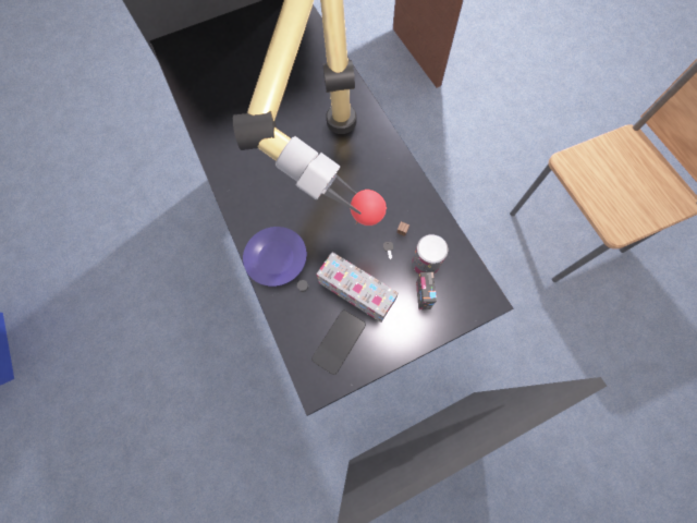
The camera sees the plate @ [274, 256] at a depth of 106 cm.
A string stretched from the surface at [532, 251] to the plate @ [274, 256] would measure 138 cm.
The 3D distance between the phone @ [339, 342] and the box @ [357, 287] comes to 15 cm.
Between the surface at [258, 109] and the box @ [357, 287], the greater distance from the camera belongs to the box @ [357, 287].
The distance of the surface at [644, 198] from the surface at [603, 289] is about 51 cm.
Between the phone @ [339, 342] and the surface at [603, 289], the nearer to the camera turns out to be the phone @ [339, 342].
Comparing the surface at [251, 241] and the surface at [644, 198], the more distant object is the surface at [644, 198].
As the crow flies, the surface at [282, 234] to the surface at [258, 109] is 37 cm.
